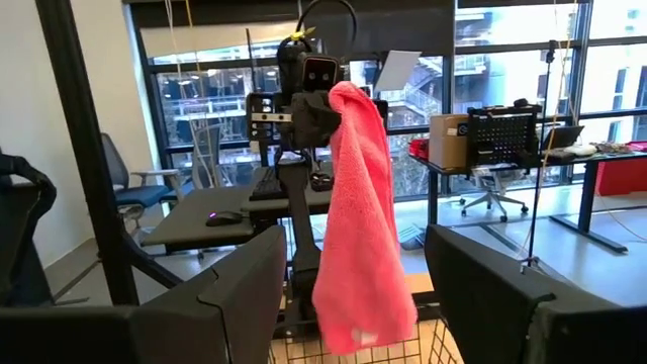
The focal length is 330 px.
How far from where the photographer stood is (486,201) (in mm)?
3616

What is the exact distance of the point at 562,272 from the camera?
2.355 m

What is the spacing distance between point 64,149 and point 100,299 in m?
1.462

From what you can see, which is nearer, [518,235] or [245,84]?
[518,235]

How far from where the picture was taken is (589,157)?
7.831 feet

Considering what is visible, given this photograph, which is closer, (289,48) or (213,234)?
(289,48)

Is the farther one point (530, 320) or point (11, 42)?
point (11, 42)

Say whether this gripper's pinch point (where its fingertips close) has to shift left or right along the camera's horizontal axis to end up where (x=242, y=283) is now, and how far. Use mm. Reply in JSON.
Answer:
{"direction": "left", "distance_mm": 28}

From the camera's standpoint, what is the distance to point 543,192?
3.741 m

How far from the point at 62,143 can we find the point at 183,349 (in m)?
3.774

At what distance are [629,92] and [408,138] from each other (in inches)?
102.20

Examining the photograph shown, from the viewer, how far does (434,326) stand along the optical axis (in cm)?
68.2

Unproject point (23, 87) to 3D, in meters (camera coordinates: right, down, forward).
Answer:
(-2.455, -0.755, 2.595)

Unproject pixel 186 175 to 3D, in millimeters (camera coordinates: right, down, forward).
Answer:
(-1498, -66, 3410)

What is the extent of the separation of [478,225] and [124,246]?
125.14 inches

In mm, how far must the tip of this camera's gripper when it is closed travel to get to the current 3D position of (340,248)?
233

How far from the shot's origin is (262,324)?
0.079 metres

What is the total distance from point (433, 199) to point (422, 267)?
1.933ft

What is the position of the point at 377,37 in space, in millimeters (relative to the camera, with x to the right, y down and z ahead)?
(492, -1481, 3357)

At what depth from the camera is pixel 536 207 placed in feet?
7.673

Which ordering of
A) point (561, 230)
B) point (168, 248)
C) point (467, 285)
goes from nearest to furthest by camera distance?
point (467, 285), point (168, 248), point (561, 230)

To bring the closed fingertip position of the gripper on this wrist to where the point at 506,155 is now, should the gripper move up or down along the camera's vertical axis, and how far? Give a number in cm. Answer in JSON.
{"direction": "up", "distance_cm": 20.1}

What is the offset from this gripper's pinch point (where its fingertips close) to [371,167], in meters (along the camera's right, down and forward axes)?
(0.032, -0.033, 0.226)

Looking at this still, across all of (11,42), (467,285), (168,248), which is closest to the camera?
(467,285)

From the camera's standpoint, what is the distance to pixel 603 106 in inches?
146.07

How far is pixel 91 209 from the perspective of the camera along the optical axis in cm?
56.9

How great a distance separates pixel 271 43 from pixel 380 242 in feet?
11.220
